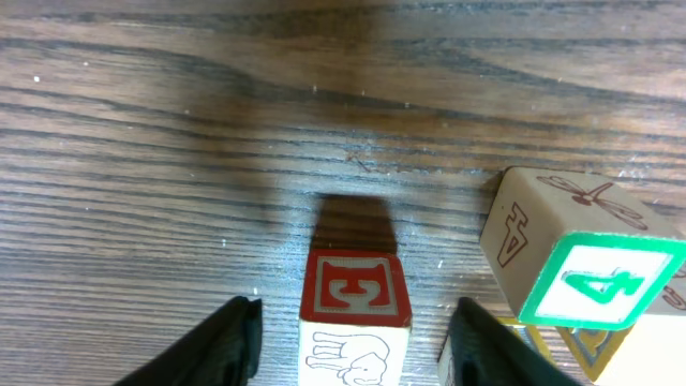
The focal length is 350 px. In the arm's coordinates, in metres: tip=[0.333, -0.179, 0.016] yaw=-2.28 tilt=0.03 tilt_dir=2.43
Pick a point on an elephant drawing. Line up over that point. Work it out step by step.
Elephant drawing: at (348, 354)
Going straight down, the gripper lands at: (341, 317)
Error right in the picture ≈ 0.003 m
Error up in the picture ≈ -0.008 m
Picture right, in the arm's axes = (cos(yaw), sin(yaw)) = (cos(-2.28), sin(-2.28)) = (-0.651, -0.759)
Picture up, in the arm's axes = (-sin(yaw), cos(yaw)) = (0.759, -0.651)
Move = error right * picture right + error up * picture up = 0.003 * (-0.651, -0.759) + (-0.008) * (0.759, -0.651) = (-0.008, 0.003) m
Target = tip + move = (0.333, -0.179) + (-0.008, 0.003) = (0.325, -0.176) m
Distance to move = sqrt((-0.008)^2 + 0.003^2) = 0.009 m
Lined up before moving (within 0.02 m)? 0.009 < 0.02, so yes
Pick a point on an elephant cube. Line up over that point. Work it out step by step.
Elephant cube: at (356, 312)
Going straight down, the gripper lands at: (341, 317)
Error right in the picture ≈ 0.005 m
Error up in the picture ≈ 0.003 m
Picture right, in the arm's axes = (cos(yaw), sin(yaw)) = (cos(-2.28), sin(-2.28)) = (-0.651, -0.759)
Picture up, in the arm's axes = (-sin(yaw), cos(yaw)) = (0.759, -0.651)
Move = error right * picture right + error up * picture up = 0.005 * (-0.651, -0.759) + 0.003 * (0.759, -0.651) = (-0.001, -0.006) m
Target = tip + move = (0.333, -0.179) + (-0.001, -0.006) = (0.332, -0.185) m
Distance to move = sqrt((-0.001)^2 + (-0.006)^2) = 0.006 m
Lined up before moving (within 0.02 m)? 0.006 < 0.02, so yes
